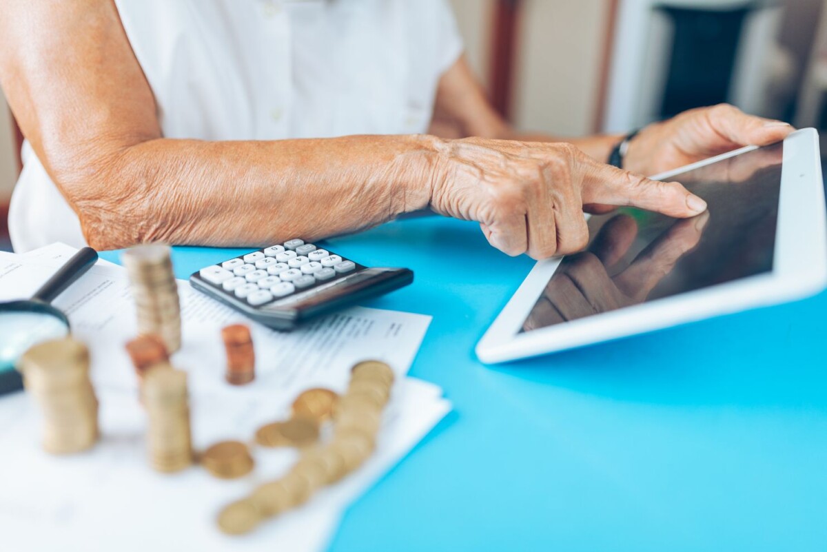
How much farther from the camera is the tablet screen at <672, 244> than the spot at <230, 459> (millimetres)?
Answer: 147
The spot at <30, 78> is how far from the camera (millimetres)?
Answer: 626
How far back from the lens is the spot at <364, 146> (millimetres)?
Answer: 636
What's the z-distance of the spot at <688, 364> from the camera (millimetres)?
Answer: 531
